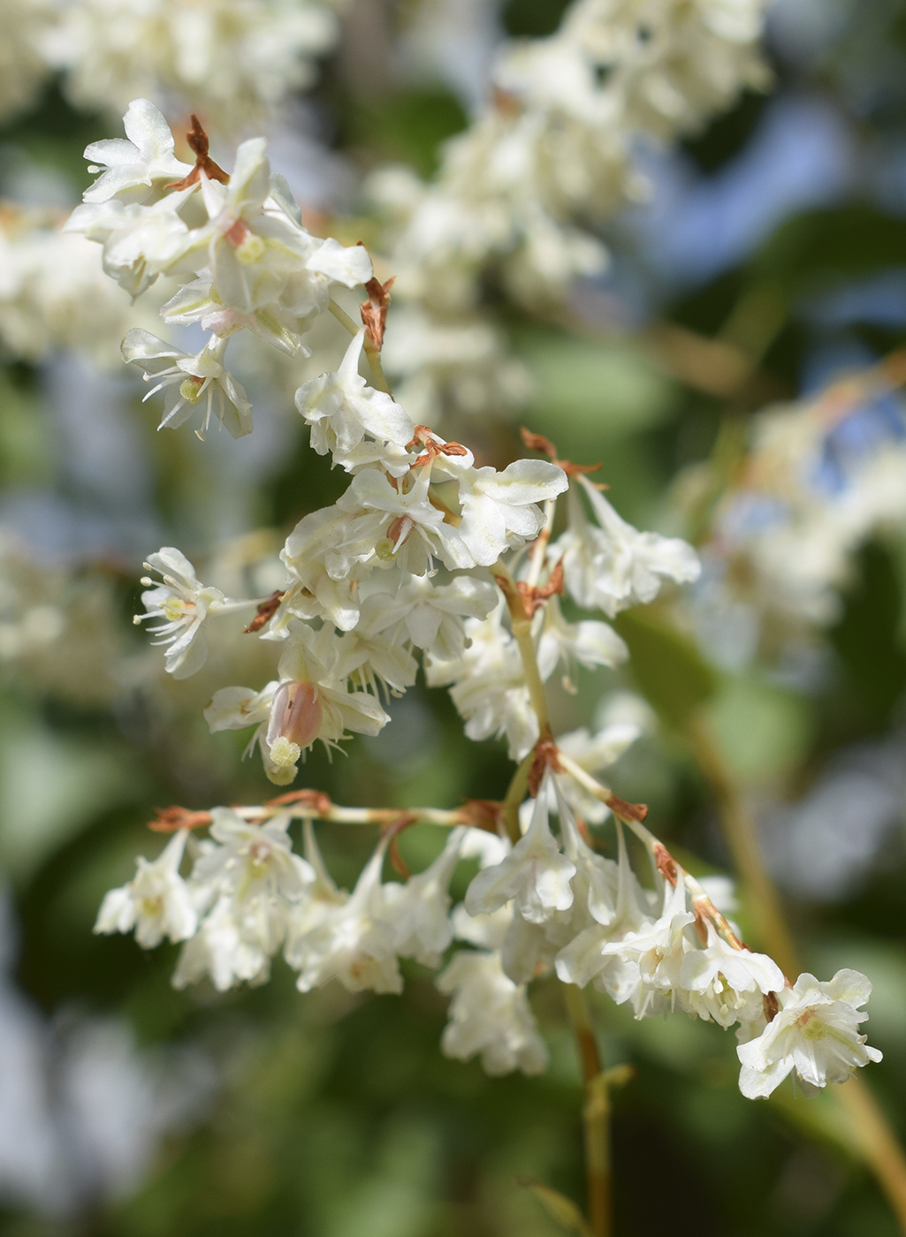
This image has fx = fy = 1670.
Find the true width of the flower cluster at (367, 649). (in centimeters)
4.0 cm.

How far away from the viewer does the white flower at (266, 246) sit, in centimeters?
9.1 cm.

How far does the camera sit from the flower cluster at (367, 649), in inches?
3.9 in.

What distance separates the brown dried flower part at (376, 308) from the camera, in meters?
0.095 m.

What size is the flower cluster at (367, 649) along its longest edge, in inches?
2.7 in.

